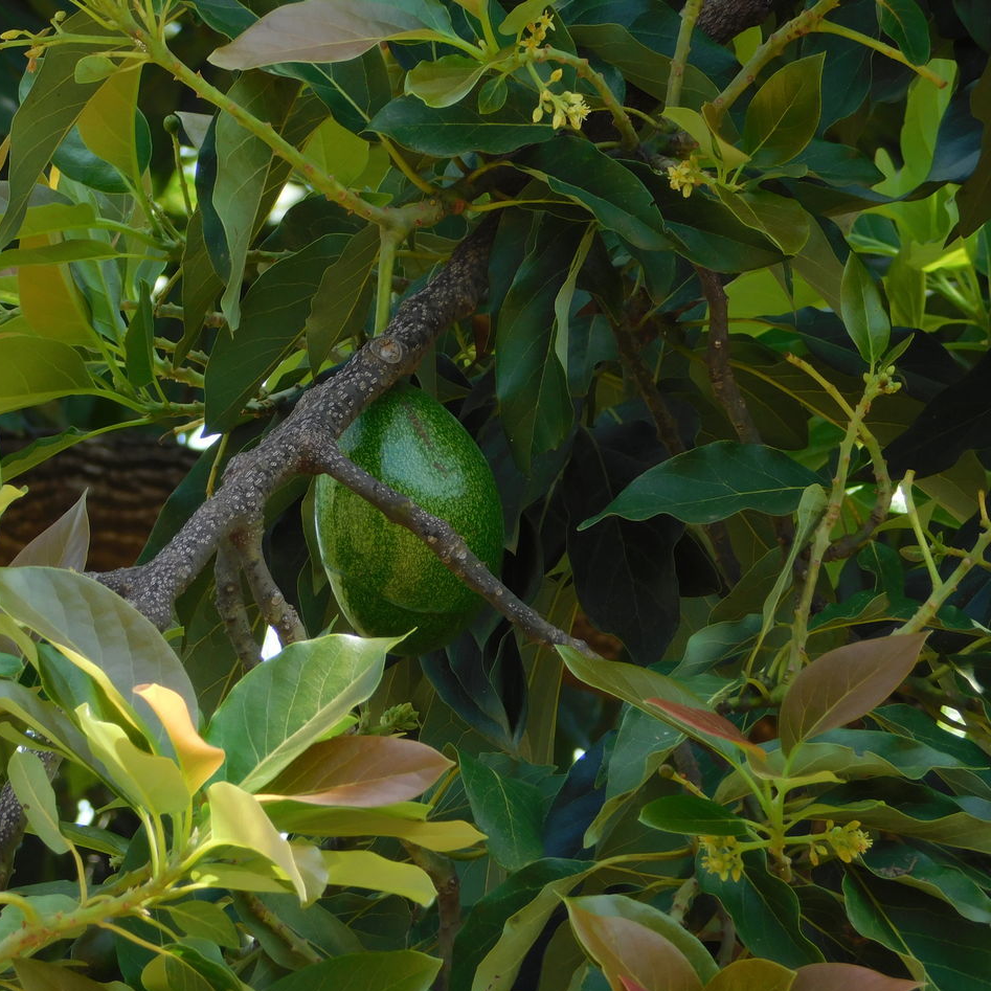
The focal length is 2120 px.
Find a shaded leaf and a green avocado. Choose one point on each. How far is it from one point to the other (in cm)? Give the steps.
Shaded leaf: pixel (714, 486), depth ≈ 103.4 cm
Green avocado: pixel (388, 549), depth ≈ 105.2 cm
Difference in the image plane ≈ 16.2 cm
Depth difference = 105.2 − 103.4 = 1.8 cm
Total distance = √(difference in the image plane² + depth difference²) = √(16.2² + 1.8²) = 16.3 cm
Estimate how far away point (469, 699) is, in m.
1.147
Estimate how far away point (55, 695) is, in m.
0.766
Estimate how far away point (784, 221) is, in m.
1.005
